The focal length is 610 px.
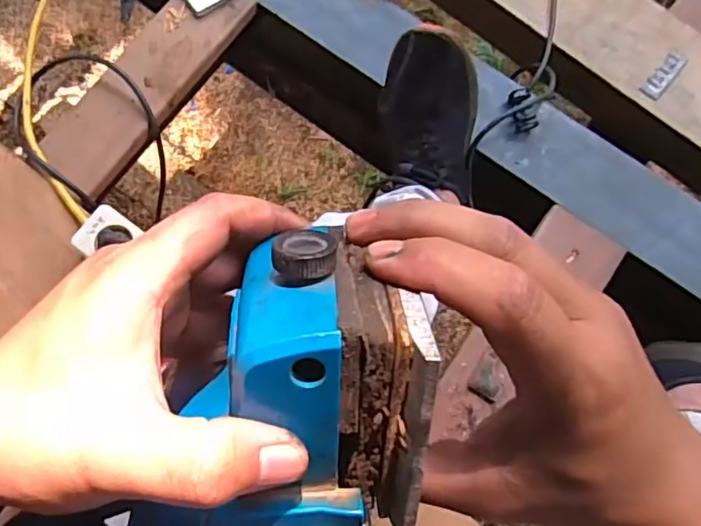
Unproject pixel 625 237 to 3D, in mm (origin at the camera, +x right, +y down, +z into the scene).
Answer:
(308, -29, 724)

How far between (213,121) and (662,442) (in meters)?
1.67

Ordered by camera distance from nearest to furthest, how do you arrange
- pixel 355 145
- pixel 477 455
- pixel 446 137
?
1. pixel 477 455
2. pixel 446 137
3. pixel 355 145

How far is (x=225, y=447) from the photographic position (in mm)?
162

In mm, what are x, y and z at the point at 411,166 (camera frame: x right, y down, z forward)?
(64, -106, 678)

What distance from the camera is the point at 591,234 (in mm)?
693

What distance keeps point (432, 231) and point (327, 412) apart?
6.7 cm

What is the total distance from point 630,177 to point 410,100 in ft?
0.88

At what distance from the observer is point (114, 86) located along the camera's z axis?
0.67 meters

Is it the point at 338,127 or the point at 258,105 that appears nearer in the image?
the point at 338,127

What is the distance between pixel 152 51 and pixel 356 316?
645mm

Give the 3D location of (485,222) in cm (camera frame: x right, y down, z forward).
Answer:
(4.2, -1.3, 19.8)

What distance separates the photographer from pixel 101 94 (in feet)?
2.20

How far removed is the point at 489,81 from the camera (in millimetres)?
732

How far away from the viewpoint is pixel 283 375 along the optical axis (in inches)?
6.58

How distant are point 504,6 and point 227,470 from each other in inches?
32.03

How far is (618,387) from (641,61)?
74.4 centimetres

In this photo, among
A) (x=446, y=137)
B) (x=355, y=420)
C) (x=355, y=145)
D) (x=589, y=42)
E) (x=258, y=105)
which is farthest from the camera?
(x=258, y=105)

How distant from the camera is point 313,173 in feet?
5.63

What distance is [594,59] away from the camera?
0.81m

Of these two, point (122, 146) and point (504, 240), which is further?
point (122, 146)

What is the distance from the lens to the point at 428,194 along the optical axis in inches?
26.19

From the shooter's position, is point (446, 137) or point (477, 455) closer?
point (477, 455)
